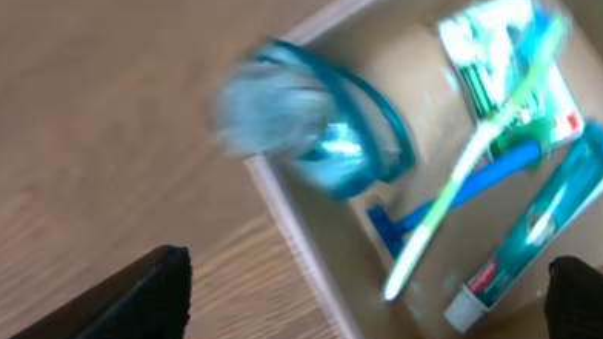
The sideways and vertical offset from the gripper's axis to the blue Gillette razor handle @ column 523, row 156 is 87 mm right and 77 mm down.
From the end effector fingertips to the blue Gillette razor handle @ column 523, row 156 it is 200 mm.
